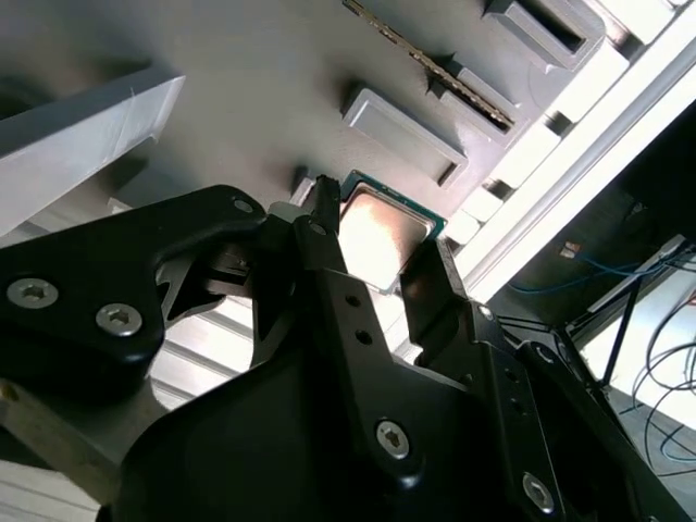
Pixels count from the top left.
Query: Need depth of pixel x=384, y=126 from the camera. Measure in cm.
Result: Estimated at 18.7 centimetres.
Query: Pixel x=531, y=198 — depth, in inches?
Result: Around 8.8 inches.
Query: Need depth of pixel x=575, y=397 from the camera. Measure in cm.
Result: Approximately 10.2 centimetres.
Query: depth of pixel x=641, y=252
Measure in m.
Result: Around 1.196 metres.
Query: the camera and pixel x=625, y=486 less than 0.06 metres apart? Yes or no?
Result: No
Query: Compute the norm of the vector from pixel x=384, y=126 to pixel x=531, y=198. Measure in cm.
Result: About 9.1 centimetres, straight-line.
